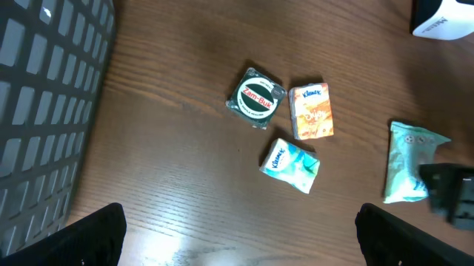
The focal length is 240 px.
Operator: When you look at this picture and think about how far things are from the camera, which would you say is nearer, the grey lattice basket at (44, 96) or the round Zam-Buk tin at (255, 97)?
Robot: Closer: the grey lattice basket
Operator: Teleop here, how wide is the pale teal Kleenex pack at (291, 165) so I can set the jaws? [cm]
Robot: 5 cm
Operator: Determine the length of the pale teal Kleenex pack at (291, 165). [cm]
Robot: It measures roughly 7 cm.
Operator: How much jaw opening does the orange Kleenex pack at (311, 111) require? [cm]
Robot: About 6 cm across.
